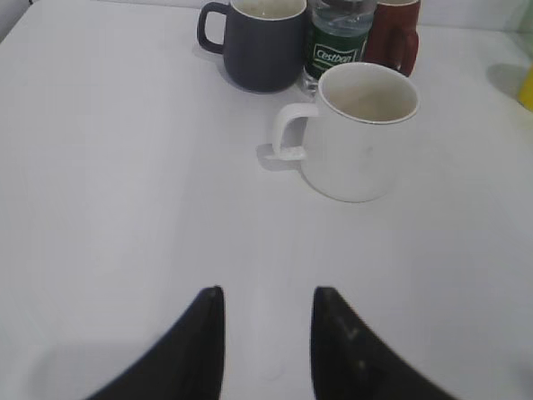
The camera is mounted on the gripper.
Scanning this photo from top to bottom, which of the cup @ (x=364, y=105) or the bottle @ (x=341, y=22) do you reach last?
the cup

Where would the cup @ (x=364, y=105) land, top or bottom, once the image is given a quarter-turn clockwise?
bottom

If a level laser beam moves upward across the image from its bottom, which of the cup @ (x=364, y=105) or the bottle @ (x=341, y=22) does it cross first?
the cup

